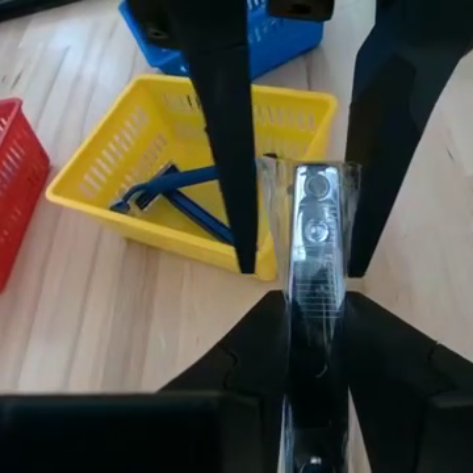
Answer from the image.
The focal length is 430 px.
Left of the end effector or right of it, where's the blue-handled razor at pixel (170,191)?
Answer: left
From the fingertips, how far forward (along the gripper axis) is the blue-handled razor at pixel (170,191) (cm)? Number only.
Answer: 18.0
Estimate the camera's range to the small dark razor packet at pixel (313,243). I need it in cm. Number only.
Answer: 9.9
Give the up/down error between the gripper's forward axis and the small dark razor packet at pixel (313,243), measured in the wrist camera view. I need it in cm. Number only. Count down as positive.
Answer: -2.1
